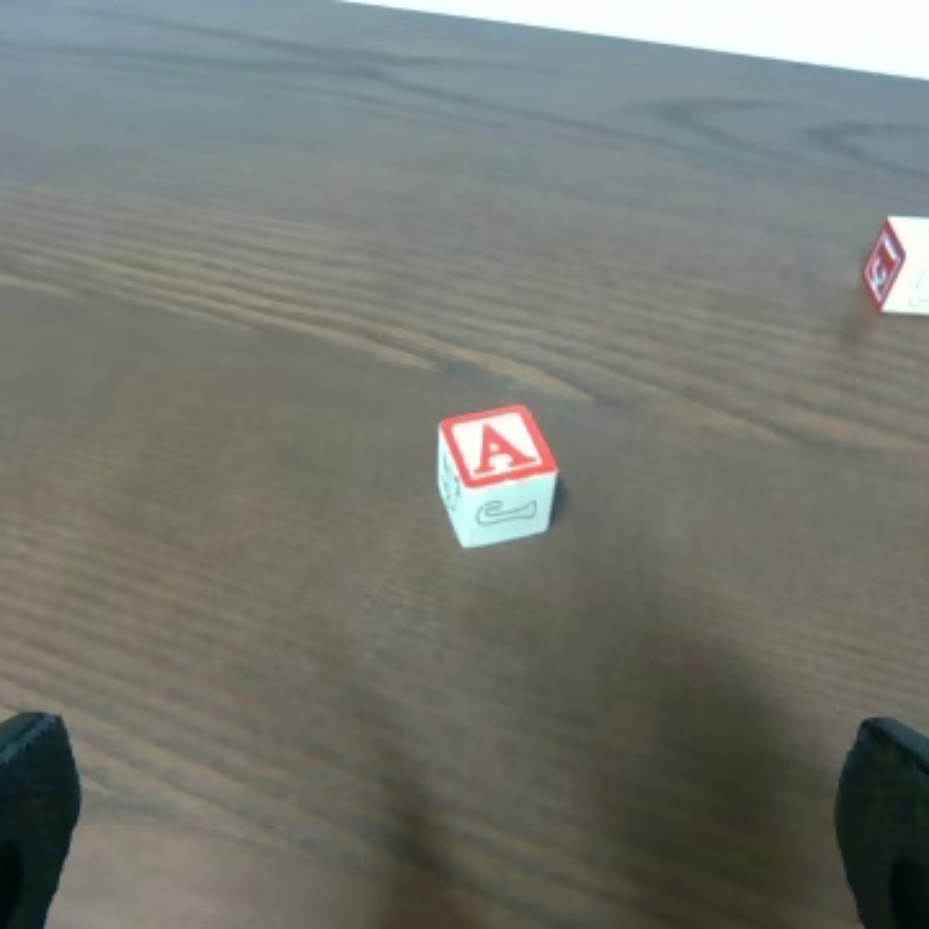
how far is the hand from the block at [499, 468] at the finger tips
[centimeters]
about 16.1 centimetres
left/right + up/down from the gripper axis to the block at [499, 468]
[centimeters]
right 1.5 centimetres, down 3.9 centimetres
